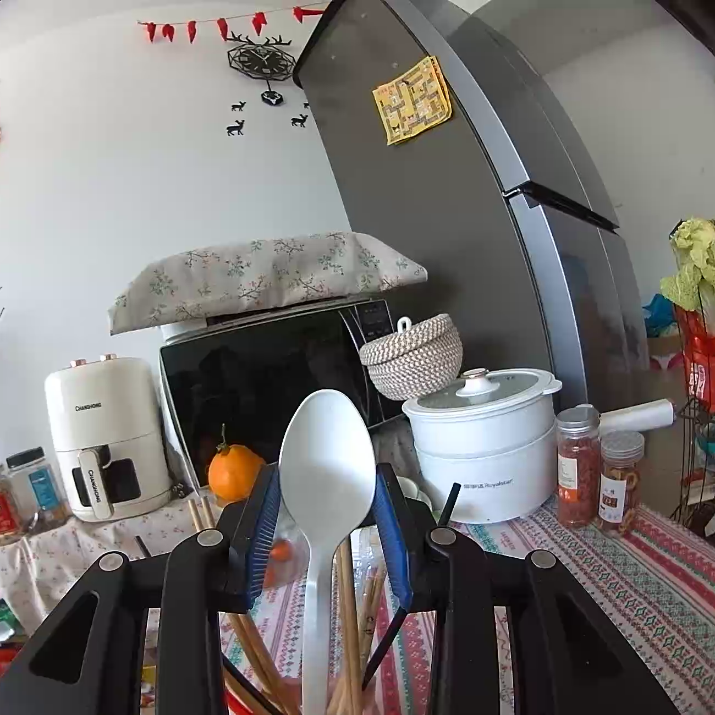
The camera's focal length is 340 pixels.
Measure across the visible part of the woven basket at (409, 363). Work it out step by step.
Physical size: about 16.1 cm
Edges: (371, 380), (458, 333)
Apparent size = sqrt((458 - 371)^2 + (380 - 333)^2) = 99 px
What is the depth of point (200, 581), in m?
0.06
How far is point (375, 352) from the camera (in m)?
0.51
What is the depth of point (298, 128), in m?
0.96
